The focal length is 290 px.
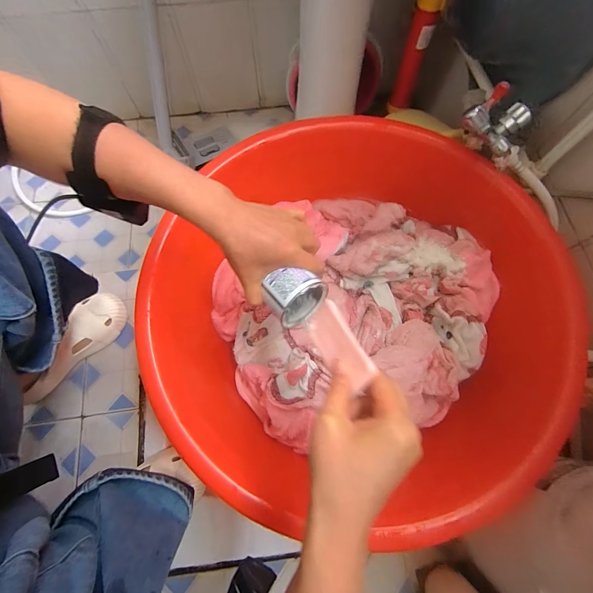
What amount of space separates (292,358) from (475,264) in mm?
354

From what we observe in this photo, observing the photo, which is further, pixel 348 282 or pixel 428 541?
pixel 348 282

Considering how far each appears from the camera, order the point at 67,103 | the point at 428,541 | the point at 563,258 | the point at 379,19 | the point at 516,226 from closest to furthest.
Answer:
1. the point at 67,103
2. the point at 428,541
3. the point at 563,258
4. the point at 516,226
5. the point at 379,19

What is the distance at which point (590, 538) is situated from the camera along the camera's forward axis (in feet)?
0.951

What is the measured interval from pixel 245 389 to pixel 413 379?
291 mm

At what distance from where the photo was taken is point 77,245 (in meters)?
0.788

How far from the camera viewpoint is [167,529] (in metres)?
0.368

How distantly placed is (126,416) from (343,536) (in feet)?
1.675

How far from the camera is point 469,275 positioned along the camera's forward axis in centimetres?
50.5

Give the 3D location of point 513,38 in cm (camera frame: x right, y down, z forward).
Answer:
(36.7, -43.6, 48.6)

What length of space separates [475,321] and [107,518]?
22.99 inches

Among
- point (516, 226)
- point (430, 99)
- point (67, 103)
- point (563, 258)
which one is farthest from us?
point (430, 99)

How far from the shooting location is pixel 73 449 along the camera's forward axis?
0.523 metres

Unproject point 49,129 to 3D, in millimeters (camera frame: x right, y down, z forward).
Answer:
(-210, -142, 241)

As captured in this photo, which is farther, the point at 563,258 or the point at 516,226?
the point at 516,226

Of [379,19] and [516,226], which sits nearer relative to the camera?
[516,226]

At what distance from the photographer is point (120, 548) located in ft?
0.969

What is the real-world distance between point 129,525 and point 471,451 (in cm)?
45.8

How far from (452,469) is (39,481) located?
1.764 feet

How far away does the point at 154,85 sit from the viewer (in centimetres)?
83.8

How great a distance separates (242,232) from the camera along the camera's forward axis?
0.300m

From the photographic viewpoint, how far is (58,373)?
1.742ft

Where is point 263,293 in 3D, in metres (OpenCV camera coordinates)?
(-0.040, -0.004, 0.350)
